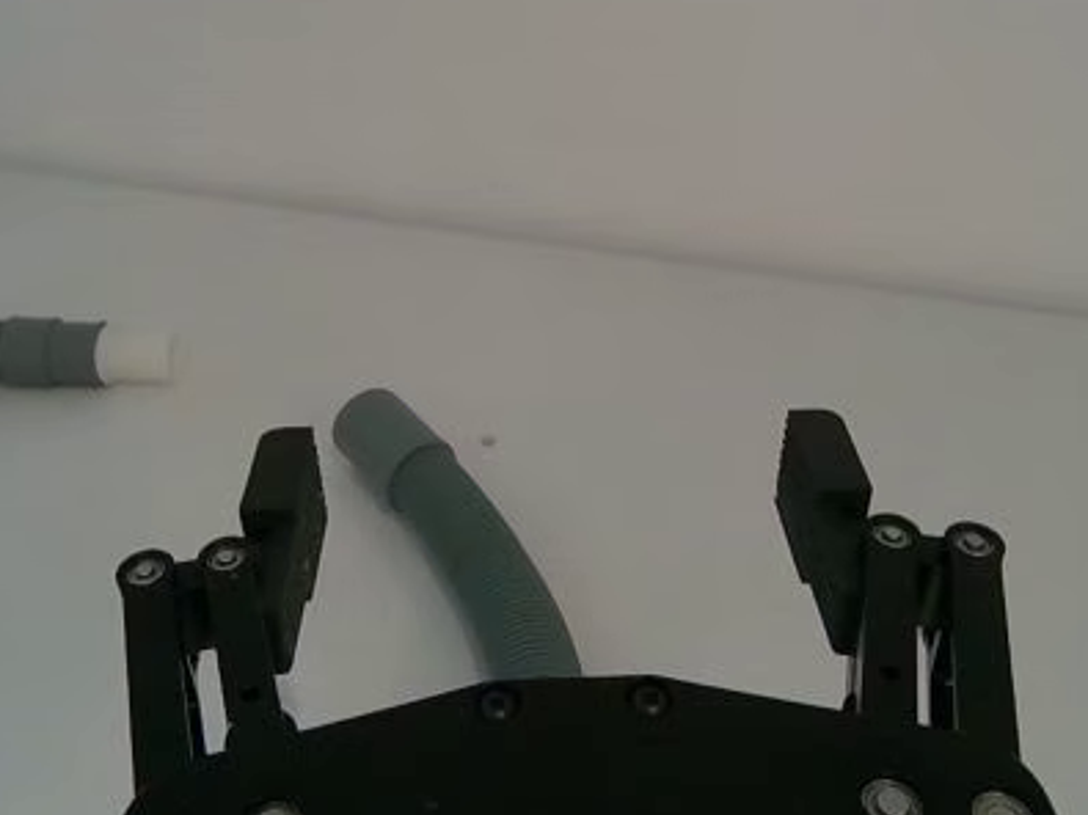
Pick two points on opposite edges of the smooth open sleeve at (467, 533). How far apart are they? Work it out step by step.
Physical size ≈ 2.5 cm
Edges: (427, 561), (500, 512)
Size in pixels = √((500 − 427)² + (561 − 512)²) = 88 px
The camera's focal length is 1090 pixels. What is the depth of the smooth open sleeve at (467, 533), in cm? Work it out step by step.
Depth = focal length × physical size / size in pixels = 1090 × 2.5 / 88 = 31.0 cm
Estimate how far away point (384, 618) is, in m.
0.30
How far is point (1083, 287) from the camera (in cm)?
44.0
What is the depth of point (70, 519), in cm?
34.1
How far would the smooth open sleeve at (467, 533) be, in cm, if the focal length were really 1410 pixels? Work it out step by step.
Depth = focal length × physical size / size in pixels = 1410 × 2.5 / 88 = 40.1 cm
